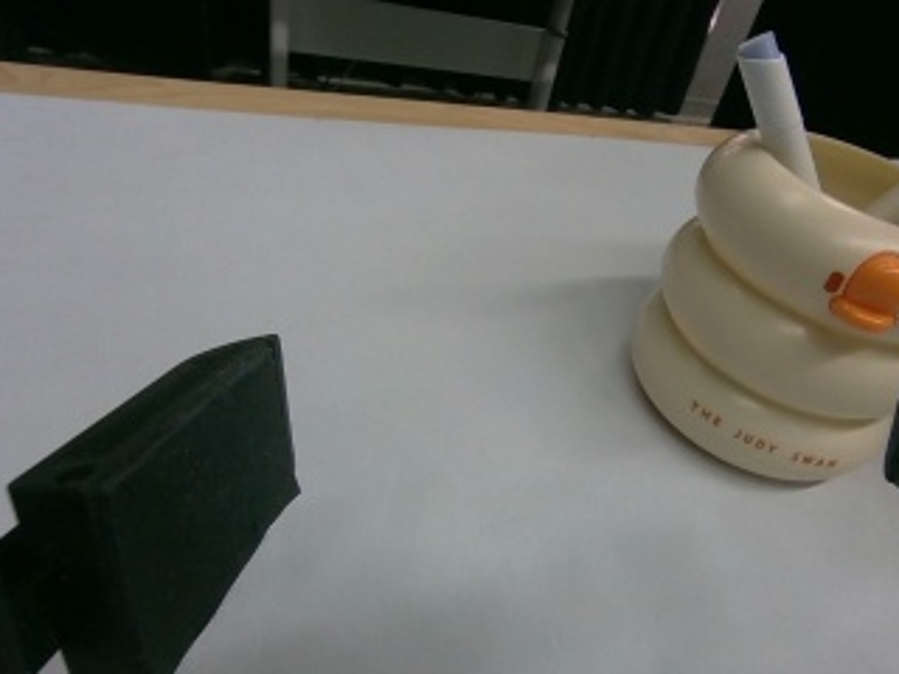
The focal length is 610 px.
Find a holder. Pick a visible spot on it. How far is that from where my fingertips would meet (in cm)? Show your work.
Where the fingertips would meet: pixel (583, 378), depth ≈ 11.4 cm
Holder: pixel (804, 324), depth ≈ 18.2 cm
Forward = object depth - fingertip depth = 18.2 - 11.4 = 6.8 cm
Right of the fingertips ≈ 7.2 cm
Down from the fingertips ≈ -1.1 cm
Total distance = sqrt(forward^2 + right^2 + down^2) = sqrt(6.8^2 + 7.2^2 + (-1.1)^2) = 10.0 cm
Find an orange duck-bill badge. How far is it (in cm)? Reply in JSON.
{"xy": [872, 290], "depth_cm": 16.3}
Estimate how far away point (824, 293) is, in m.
0.17
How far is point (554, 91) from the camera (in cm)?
250.0
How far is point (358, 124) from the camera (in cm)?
37.2
